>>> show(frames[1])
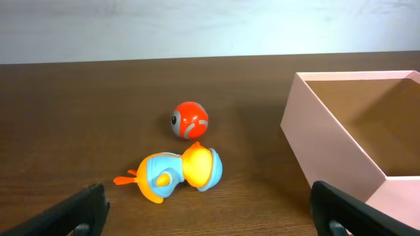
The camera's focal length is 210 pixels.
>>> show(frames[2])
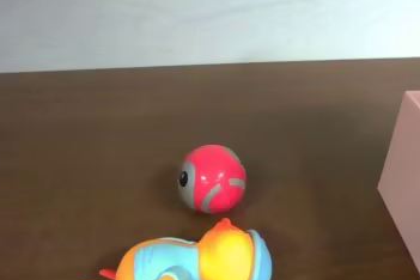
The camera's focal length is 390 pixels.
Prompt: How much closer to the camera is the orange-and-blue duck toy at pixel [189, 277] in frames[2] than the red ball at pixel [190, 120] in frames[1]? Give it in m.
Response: 0.069

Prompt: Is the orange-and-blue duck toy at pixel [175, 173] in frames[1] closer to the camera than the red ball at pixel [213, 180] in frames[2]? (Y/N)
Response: Y

